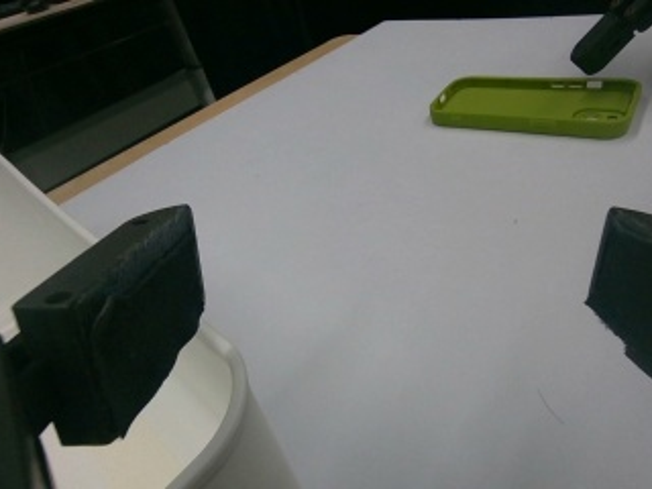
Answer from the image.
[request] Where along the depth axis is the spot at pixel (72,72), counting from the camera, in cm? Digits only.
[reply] 173.5
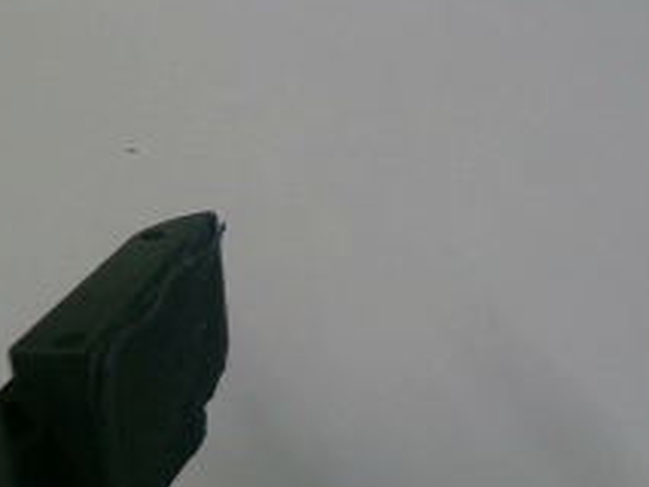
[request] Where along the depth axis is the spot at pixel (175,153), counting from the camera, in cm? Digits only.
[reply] 20.6
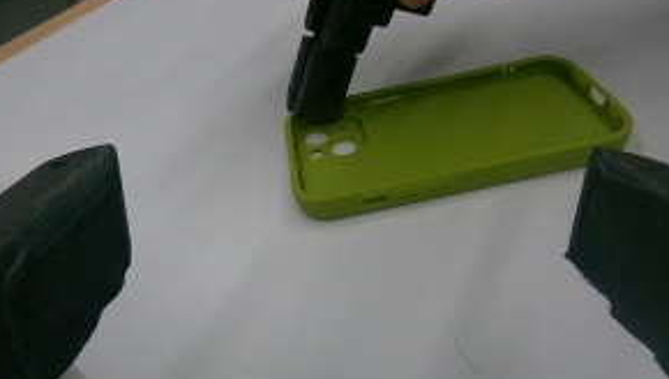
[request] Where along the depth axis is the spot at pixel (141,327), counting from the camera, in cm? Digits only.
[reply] 19.7
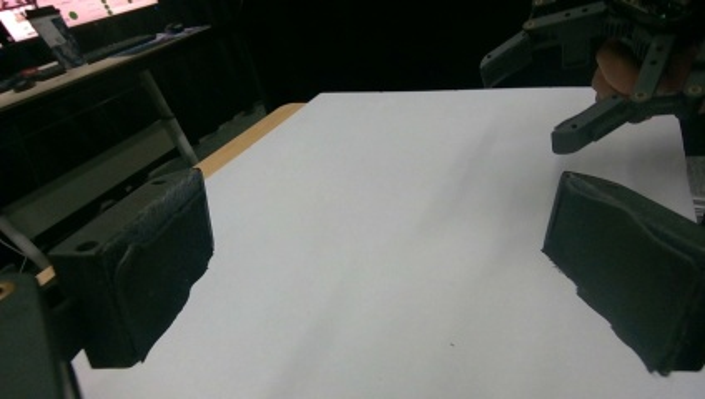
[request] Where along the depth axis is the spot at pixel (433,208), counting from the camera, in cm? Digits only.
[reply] 33.7
